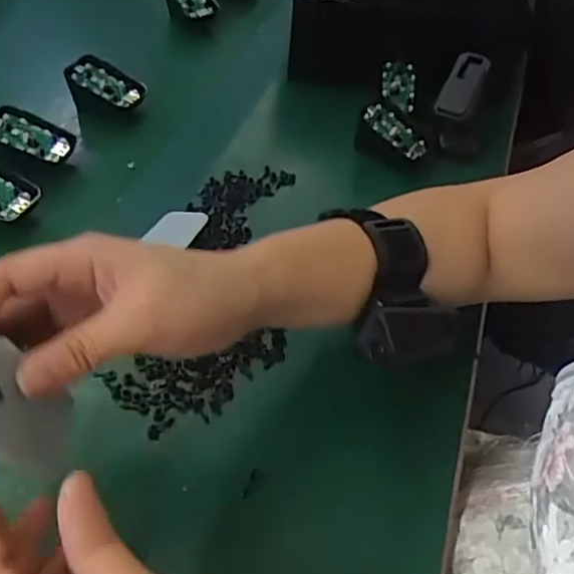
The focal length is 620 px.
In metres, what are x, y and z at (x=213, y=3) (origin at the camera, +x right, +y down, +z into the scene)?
(-0.082, -0.316, 0.695)

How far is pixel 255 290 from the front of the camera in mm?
298

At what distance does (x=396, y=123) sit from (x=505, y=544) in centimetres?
35.6

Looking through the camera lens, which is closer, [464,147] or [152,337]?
[152,337]

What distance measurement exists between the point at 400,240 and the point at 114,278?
16.6cm

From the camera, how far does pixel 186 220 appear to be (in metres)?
0.48

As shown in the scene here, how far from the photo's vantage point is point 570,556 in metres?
0.23

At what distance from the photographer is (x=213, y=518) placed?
342 mm

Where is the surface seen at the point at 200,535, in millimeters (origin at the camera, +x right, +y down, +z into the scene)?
(-47, 134, 334)

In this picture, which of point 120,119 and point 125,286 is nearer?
point 125,286

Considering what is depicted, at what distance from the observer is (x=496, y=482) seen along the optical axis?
1.245ft

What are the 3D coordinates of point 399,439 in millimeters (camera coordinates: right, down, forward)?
(71, 95, 391)

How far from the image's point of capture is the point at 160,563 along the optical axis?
0.32 m

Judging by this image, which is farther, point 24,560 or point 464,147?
point 464,147

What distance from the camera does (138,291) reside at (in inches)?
10.67

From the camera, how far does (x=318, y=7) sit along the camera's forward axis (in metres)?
0.57

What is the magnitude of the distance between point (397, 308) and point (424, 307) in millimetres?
21

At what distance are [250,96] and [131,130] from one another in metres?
0.42

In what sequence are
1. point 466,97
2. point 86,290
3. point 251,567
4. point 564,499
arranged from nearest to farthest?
point 564,499 → point 86,290 → point 251,567 → point 466,97

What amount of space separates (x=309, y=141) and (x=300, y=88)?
49 mm

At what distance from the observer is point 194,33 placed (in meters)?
0.76

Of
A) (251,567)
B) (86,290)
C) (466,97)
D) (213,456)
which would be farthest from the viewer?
(466,97)

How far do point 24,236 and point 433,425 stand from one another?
1.125 feet
